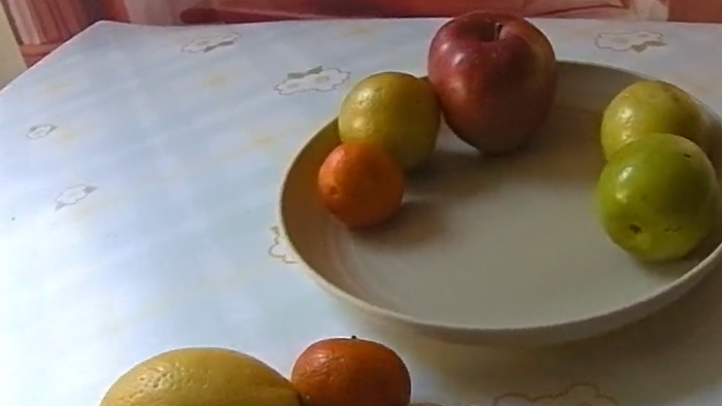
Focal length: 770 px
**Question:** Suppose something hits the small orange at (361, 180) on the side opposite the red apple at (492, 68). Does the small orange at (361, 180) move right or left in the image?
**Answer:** Right

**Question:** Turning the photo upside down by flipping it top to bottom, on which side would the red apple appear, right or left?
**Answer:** Right

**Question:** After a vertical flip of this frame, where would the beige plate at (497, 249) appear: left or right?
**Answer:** Right

